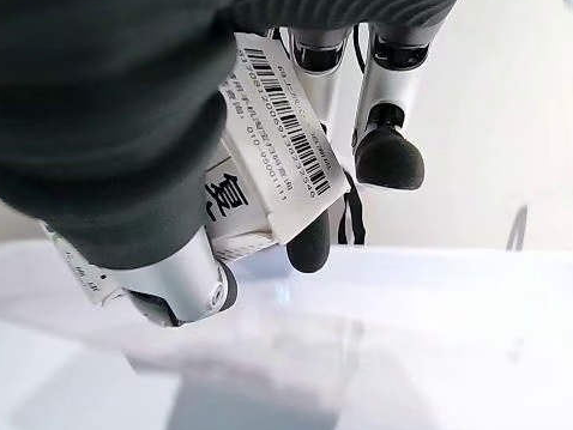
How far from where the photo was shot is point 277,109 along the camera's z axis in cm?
9.1

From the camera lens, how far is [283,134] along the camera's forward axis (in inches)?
3.56

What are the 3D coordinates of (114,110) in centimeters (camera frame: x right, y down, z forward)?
(-1.7, -1.0, 3.7)

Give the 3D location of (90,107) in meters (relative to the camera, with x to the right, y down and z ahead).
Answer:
(-0.019, -0.010, 0.037)

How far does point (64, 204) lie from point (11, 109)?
12mm

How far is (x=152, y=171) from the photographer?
46 millimetres

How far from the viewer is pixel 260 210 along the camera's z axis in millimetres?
80

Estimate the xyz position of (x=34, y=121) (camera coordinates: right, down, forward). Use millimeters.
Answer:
(-24, -9, 36)

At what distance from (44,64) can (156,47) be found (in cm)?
1.0

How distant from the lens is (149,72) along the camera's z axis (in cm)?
3.8

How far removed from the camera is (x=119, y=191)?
0.146 feet

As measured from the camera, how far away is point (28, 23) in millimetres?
33

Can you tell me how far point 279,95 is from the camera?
3.64 inches

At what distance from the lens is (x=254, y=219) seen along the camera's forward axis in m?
0.080
